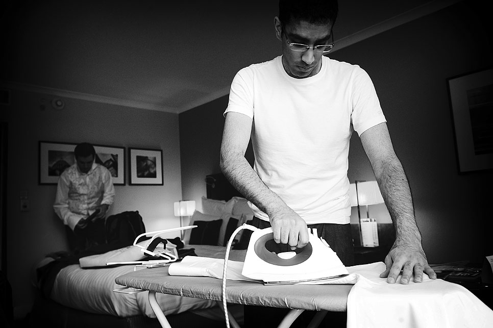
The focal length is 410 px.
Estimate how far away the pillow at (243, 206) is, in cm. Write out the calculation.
Edge pixels: (232, 209), (253, 214)
Physical span ≈ 22.9 cm
Span in the image = √((253 − 232)² + (214 − 209)²) = 22 px
Distance from the camera = focal length × physical span / span in the image = 410 × 22.9 / 22 = 426.8 cm
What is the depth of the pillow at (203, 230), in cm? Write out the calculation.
Edge pixels: (190, 232), (220, 232)
Physical span ≈ 31.2 cm
Span in the image = 220 − 190 = 30 px
Distance from the camera = focal length × physical span / span in the image = 410 × 31.2 / 30 = 426.4 cm
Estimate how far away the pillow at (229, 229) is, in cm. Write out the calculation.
Edge pixels: (225, 215), (225, 246)
Physical span ≈ 31.0 cm
Span in the image = 246 − 215 = 31 px
Distance from the camera = focal length × physical span / span in the image = 410 × 31.0 / 31 = 410.0 cm
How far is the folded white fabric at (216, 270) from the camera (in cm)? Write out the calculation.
Edge pixels: (168, 273), (254, 279)
Physical span ≈ 21.3 cm
Span in the image = √((254 − 168)² + (279 − 273)²) = 86 px
Distance from the camera = focal length × physical span / span in the image = 410 × 21.3 / 86 = 101.5 cm
